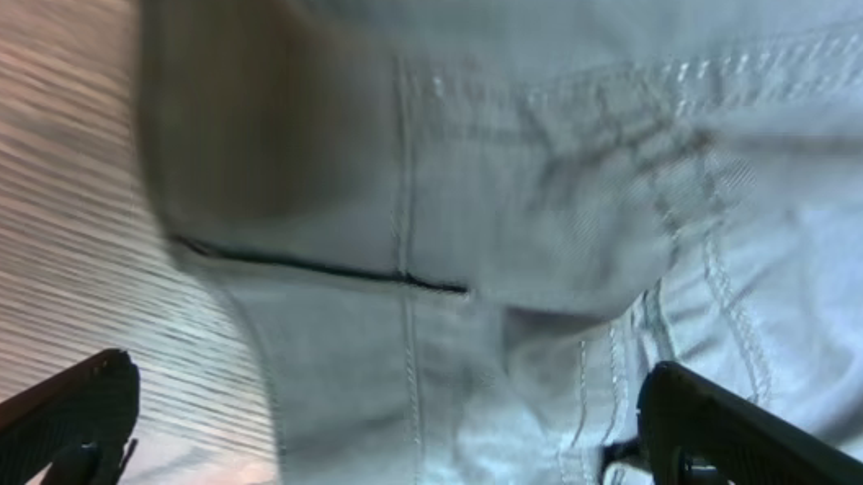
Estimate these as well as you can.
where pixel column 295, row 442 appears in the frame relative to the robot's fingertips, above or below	below
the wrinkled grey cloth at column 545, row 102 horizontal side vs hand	right
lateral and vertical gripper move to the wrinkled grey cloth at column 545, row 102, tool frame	1.7in right, 1.1in up
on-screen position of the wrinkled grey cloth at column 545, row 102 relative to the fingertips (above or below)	above
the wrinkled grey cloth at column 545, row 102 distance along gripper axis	3.0in
